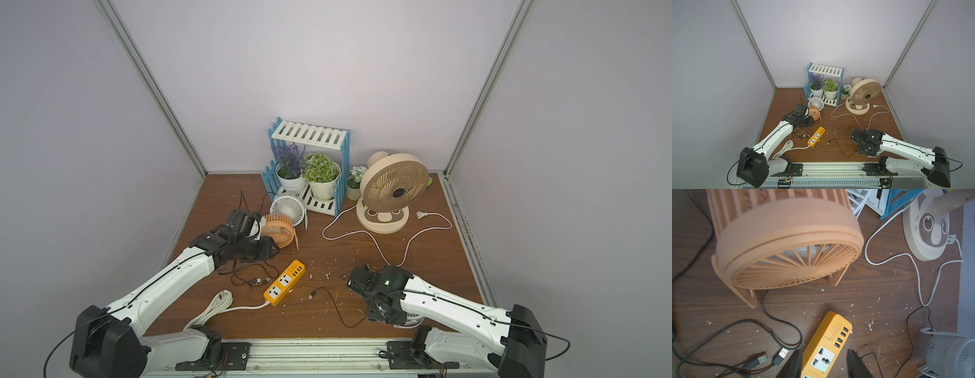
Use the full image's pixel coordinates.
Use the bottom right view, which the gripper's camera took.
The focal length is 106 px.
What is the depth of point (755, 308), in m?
0.177
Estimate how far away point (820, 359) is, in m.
0.188
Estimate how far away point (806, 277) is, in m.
0.144
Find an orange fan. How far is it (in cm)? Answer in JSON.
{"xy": [786, 238], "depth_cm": 6.0}
